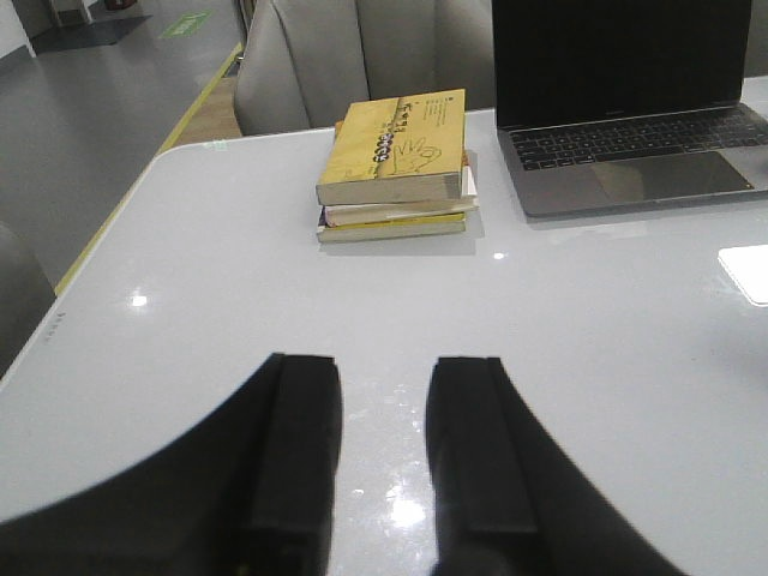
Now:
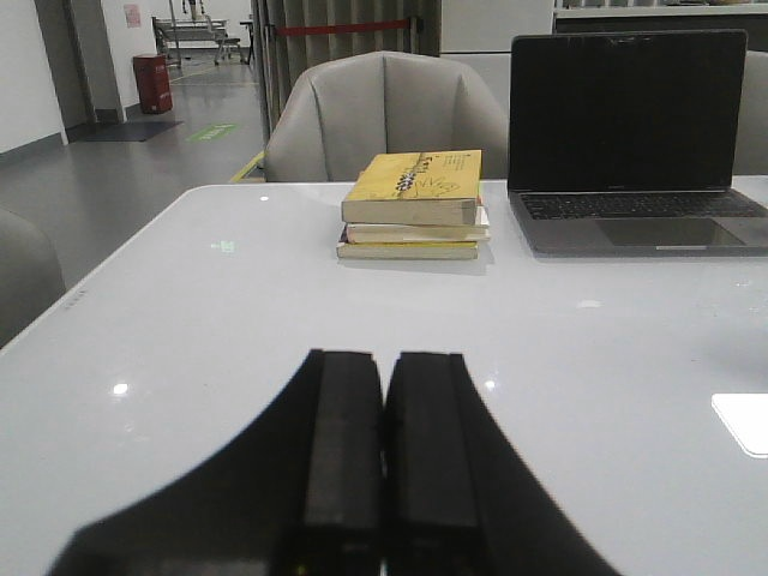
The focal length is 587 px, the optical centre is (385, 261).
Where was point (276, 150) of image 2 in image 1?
[245, 88]
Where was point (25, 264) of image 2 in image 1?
[1, 270]
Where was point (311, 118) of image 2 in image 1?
[278, 44]
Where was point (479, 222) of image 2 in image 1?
[465, 192]
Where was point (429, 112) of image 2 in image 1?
[407, 23]
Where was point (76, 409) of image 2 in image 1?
[68, 477]
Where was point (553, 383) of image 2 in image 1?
[547, 402]
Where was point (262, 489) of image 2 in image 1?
on the gripper
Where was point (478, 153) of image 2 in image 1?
[461, 93]
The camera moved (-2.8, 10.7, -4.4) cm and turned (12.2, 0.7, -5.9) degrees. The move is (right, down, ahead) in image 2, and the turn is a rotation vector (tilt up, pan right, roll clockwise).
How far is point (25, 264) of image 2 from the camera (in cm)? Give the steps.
Match in image 1: (1, 270)
Lens distortion: small
Without the rotation = (1, 270) rotated by (-12.2, -0.7, 5.9) degrees = (-22, 356)
Shift in y = 356 - 264 = 92 px
Pixels from centre = 356 - 261 = 95 px
Depth = (focal length · move down - pixels from centre · move ahead) / shift = (587 · 10.7 - 95 · (-4.4)) / 92 = (6280.9 - (-418)) / 92 = 6698.9 / 92 = 72.8 cm
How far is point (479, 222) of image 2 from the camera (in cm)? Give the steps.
Match in image 1: (465, 192)
Lens distortion: small
Without the rotation = (465, 192) rotated by (-12.2, -0.7, 5.9) degrees = (458, 325)
Shift in y = 325 - 222 = 103 px
Pixels from centre = 325 - 261 = 64 px
Depth = (focal length · move down - pixels from centre · move ahead) / shift = (587 · 10.7 - 64 · (-4.4)) / 103 = (6280.9 - (-281.6)) / 103 = 6562.5 / 103 = 63.7 cm
